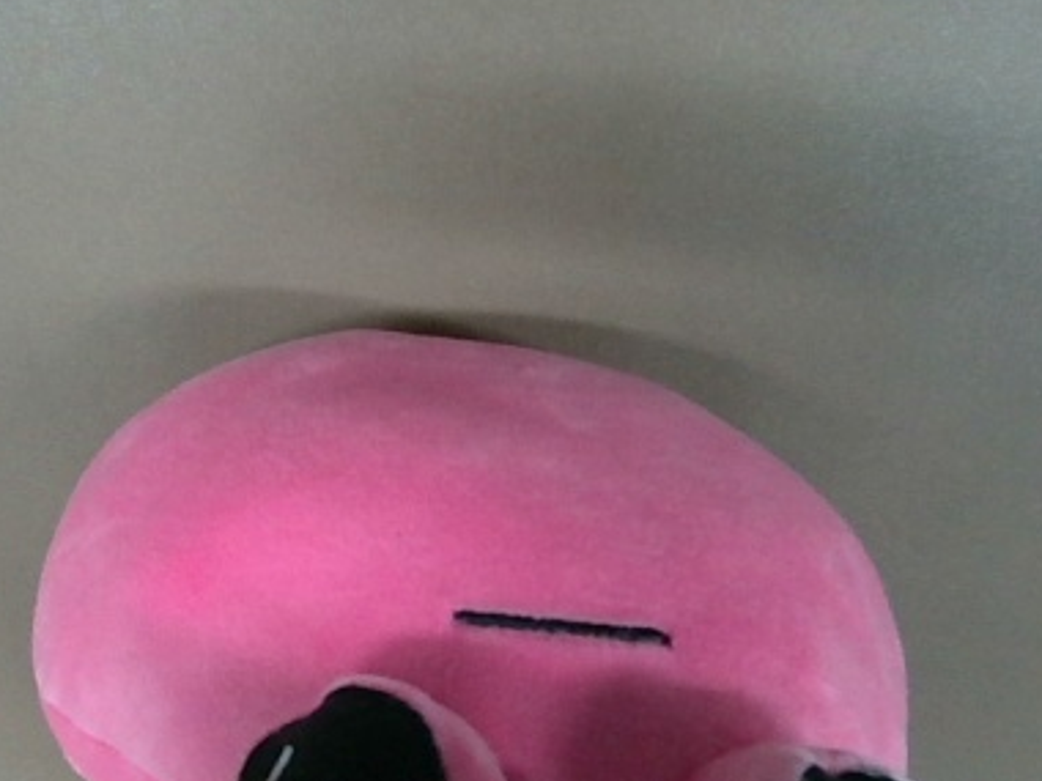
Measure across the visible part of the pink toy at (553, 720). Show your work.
Actual size ≈ 15.6 cm
Edge pixels: (81, 772), (904, 683)
Apparent size = √((904 - 81)² + (772 - 683)²) = 828 px
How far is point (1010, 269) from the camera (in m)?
0.277
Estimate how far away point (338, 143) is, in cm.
26.1
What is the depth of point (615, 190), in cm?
26.7
